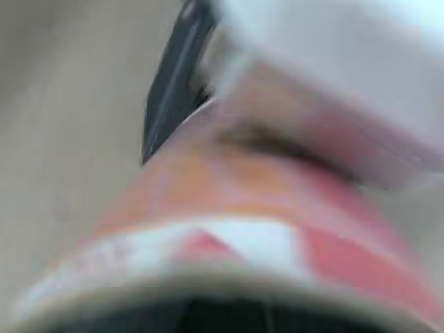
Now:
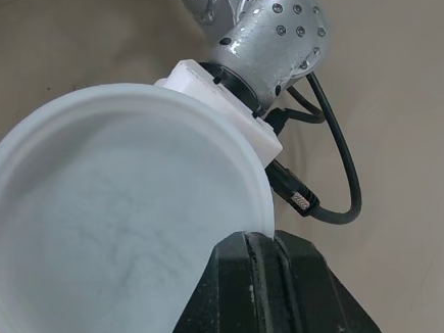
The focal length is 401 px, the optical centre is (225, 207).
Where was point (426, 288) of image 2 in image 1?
out of view
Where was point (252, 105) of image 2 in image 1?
moved
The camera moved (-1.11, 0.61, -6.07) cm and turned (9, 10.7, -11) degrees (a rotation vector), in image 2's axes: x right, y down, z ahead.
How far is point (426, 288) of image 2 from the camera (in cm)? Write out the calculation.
In image 1: out of view, so can't triangulate
Depth by eye ≈ 33.4 cm
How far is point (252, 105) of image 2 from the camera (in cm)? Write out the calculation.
In image 1: it moved, so can't triangulate
Depth by eye ≈ 20.8 cm
